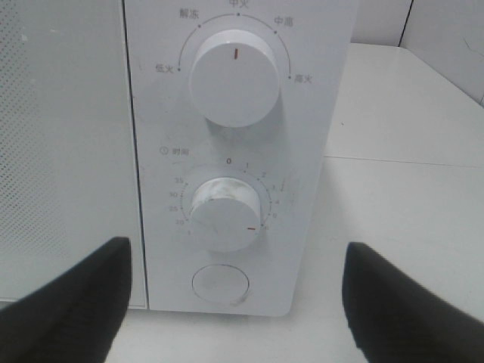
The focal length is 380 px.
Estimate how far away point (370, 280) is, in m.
0.106
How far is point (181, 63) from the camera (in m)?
0.161
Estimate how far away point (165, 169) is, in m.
0.189
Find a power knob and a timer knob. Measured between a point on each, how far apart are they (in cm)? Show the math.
Power knob: pixel (233, 78), depth ≈ 14.9 cm
Timer knob: pixel (224, 214), depth ≈ 18.4 cm
Offset across the image ≈ 5.8 cm
Depth offset = 18.4 - 14.9 = 3.5 cm
Distance = √(offset across the image² + depth offset²) = √(5.8² + 3.5²) = 6.8 cm
